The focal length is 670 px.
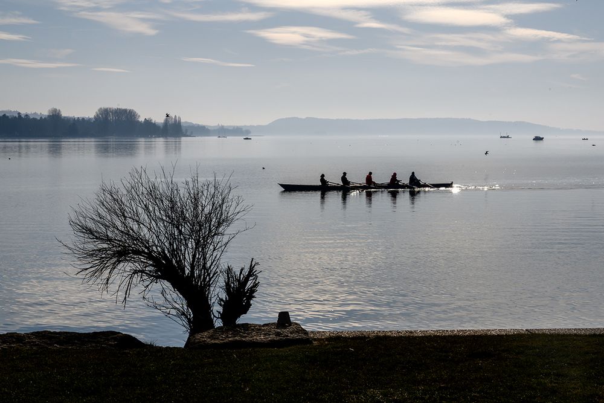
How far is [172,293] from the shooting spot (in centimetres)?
3117

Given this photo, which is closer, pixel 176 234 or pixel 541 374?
pixel 541 374

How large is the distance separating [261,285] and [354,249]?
11.5 metres

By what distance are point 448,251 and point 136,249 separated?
82.0 ft

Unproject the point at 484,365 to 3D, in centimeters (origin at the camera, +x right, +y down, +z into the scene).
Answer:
(406, 364, 1496)

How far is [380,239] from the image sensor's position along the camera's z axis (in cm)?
4794

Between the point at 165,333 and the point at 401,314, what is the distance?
952 cm

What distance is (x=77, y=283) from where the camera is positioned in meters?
33.6

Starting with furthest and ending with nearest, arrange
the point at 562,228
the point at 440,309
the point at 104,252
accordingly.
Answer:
the point at 562,228
the point at 440,309
the point at 104,252

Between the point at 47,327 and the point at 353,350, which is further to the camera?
the point at 47,327

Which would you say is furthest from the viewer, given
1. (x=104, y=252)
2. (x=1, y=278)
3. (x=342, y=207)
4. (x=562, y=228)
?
(x=342, y=207)

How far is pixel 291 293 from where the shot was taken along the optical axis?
31.1 m

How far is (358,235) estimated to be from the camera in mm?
49938

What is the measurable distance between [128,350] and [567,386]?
10.4 m

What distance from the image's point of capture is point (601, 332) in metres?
18.3

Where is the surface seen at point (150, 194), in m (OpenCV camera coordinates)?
(-5.78, -0.25, 25.59)

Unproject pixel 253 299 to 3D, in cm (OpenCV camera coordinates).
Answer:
(-215, 439, 3019)

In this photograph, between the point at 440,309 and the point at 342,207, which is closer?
the point at 440,309

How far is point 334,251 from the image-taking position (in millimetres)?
42312

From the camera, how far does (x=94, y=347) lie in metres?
17.9

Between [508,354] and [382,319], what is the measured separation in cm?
1116

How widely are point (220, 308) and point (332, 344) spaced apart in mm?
13704

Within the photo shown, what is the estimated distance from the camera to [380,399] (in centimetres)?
1288
